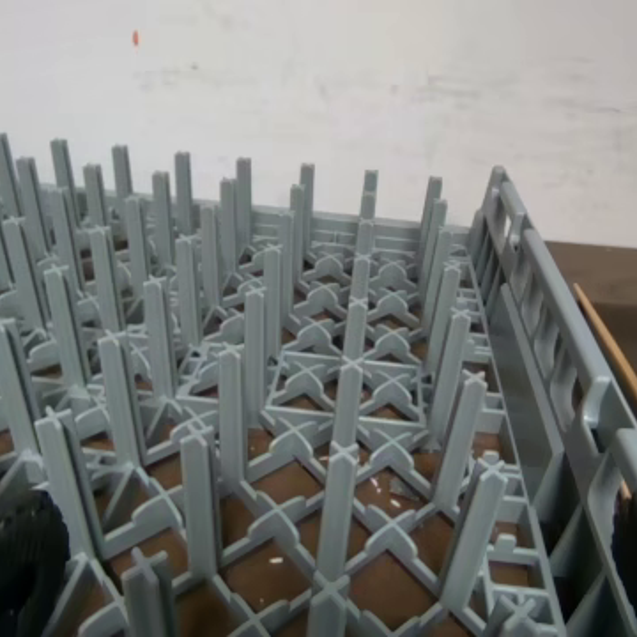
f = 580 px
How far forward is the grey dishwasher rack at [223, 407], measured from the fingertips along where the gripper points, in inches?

5.8 inches from the fingertips.

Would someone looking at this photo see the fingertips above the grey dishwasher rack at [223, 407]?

No.

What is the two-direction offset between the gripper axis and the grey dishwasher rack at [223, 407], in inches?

It's 2.0 inches left and 3.1 inches down in the gripper's frame.

